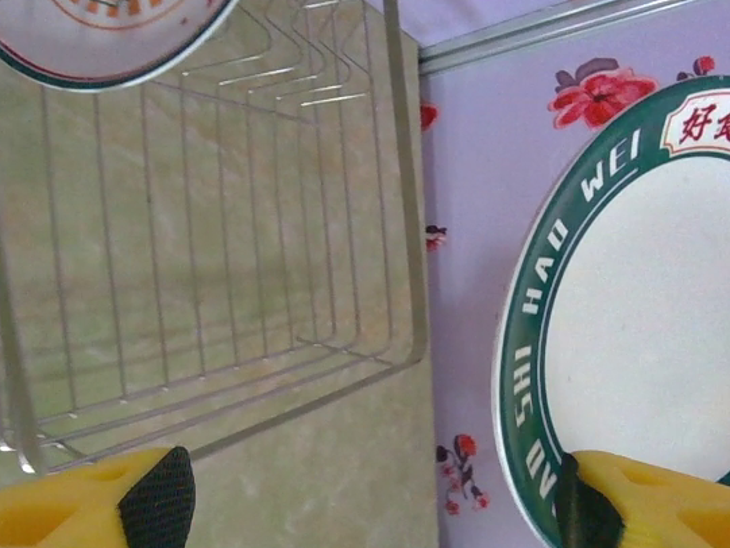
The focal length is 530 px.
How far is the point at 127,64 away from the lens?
230 mm

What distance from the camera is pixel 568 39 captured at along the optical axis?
2.142 ft

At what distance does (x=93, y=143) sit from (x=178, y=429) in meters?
0.197

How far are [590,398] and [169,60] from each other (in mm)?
218

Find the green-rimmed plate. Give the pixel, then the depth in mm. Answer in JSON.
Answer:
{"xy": [665, 319], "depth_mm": 196}

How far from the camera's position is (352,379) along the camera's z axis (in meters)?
0.546

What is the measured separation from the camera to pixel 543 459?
0.171 m

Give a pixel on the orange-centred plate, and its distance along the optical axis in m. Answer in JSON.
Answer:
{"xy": [114, 8], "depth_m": 0.239}

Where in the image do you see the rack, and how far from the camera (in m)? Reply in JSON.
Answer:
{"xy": [208, 223], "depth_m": 0.403}

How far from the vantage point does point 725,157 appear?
189 millimetres

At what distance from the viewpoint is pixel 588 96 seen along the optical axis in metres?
0.641

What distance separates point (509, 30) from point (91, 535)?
0.729 metres

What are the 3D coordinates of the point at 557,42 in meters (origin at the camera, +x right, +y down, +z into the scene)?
(0.242, -0.290, 0.660)

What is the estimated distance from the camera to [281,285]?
466 millimetres

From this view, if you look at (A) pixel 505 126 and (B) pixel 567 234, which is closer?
(B) pixel 567 234

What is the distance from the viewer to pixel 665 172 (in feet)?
0.594

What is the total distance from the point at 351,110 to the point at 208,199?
0.759 feet

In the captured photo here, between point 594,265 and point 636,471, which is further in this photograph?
point 594,265

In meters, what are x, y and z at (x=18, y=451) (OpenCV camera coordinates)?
(-0.187, 0.096, 0.285)
